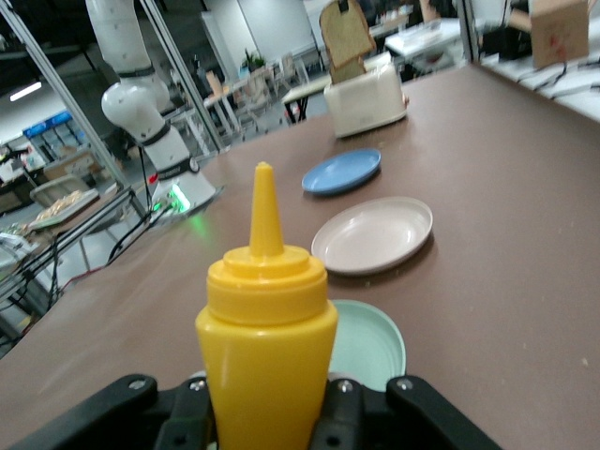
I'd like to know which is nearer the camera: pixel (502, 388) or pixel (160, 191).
pixel (502, 388)
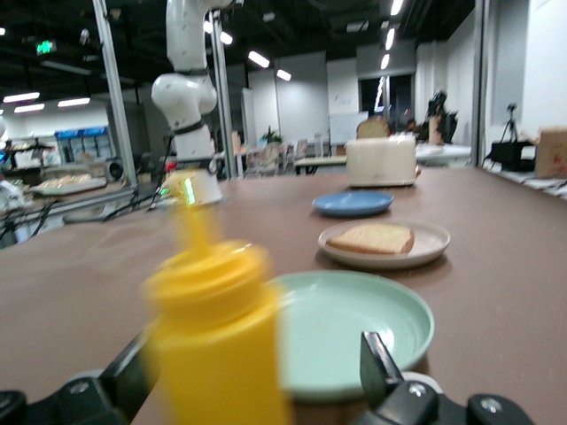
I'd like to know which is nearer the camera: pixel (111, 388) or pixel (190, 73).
pixel (111, 388)
